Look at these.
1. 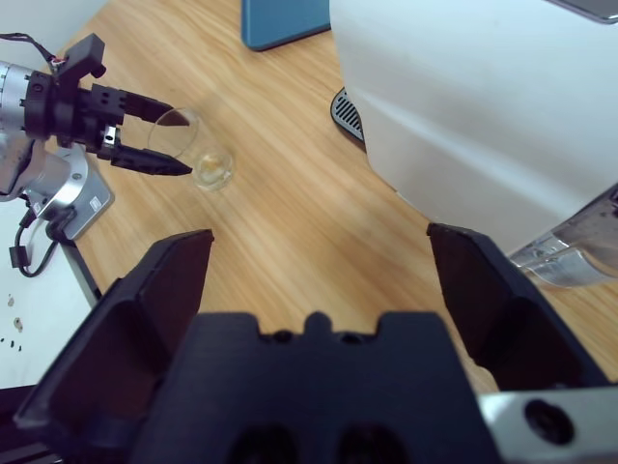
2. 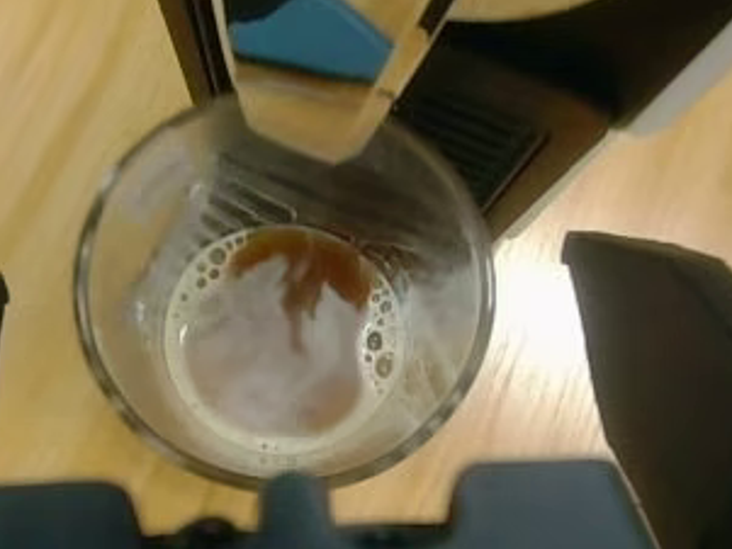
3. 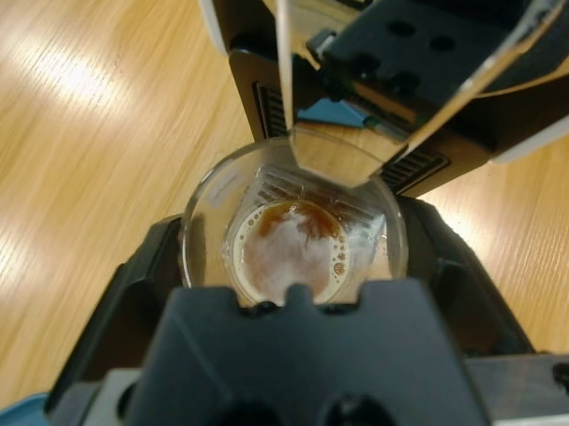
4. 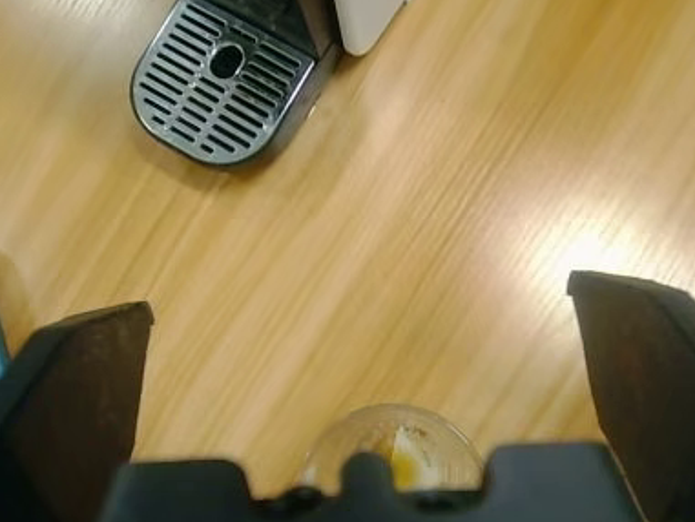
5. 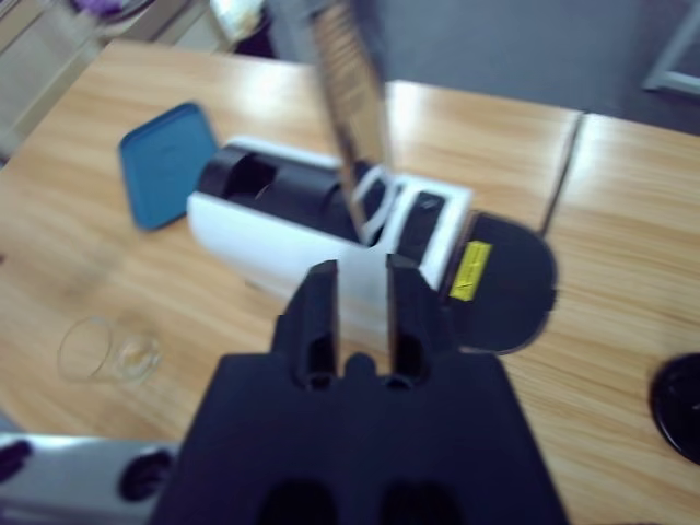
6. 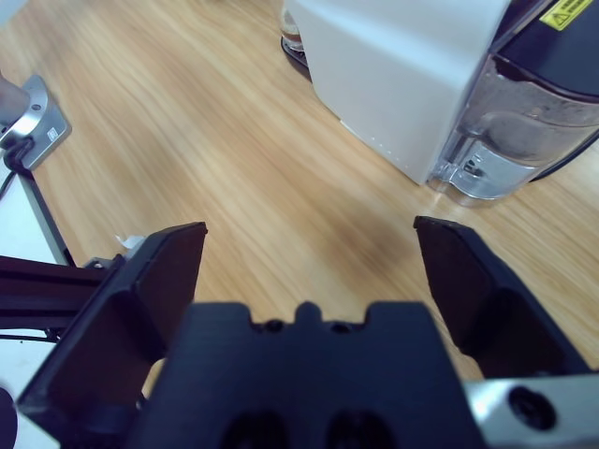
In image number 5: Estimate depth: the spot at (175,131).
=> 59.0 cm.
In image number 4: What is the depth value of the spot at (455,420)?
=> Estimated at 26.3 cm.
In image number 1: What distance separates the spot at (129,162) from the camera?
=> 29.5 cm from the camera.
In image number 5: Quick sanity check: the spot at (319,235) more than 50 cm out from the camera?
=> Nope.
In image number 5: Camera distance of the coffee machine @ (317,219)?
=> It's about 20.7 cm away.
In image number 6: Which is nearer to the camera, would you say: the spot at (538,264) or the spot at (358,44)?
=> The spot at (358,44).
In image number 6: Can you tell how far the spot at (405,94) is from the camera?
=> Approximately 20.5 cm.
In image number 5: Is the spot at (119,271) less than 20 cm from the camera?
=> Nope.
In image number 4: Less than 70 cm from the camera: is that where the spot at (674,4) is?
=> Yep.
